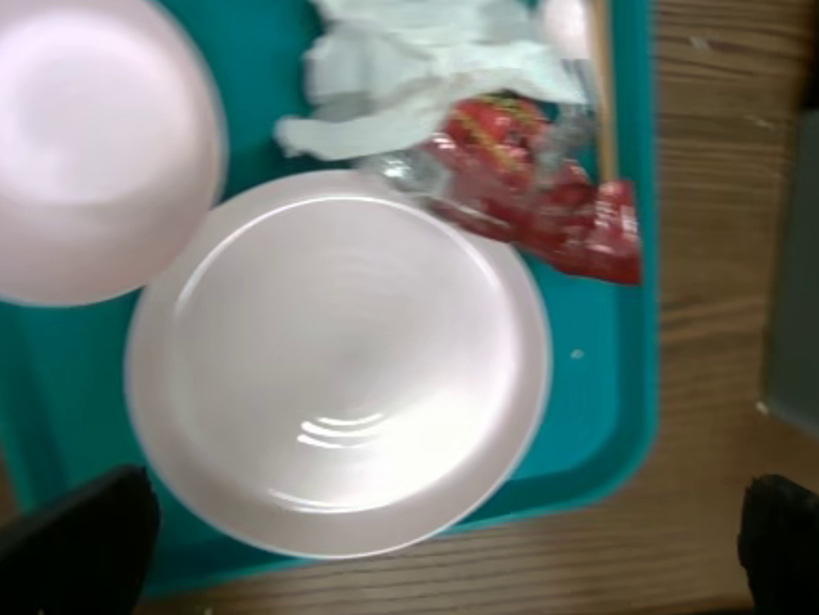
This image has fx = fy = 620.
TCP correction for the white bowl at (35, 130) ... 16.7 centimetres left and 1.8 centimetres up
the teal tray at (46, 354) left-right relation to gripper ... left
